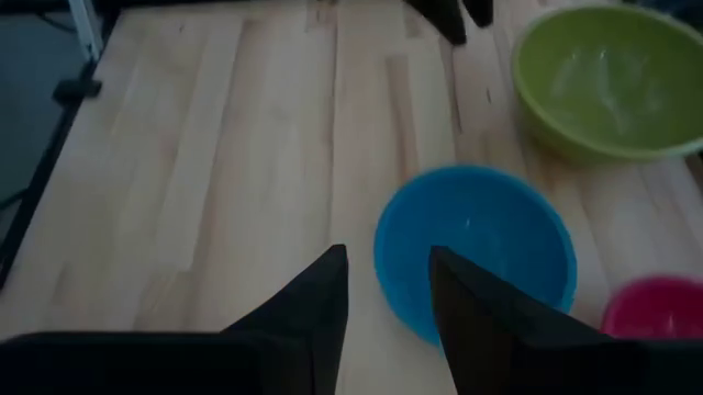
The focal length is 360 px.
Question: If the blue bowl seen at x=467, y=209 is the target, which direction of camera turn would correct the aim, left or right?
1. right 2. left
Answer: 1

Question: Which side of centre would the pink bowl seen at x=655, y=307 appear on in a copy of this photo wrongly mirrored left-to-right once, right or left?
1. left 2. right
Answer: 1

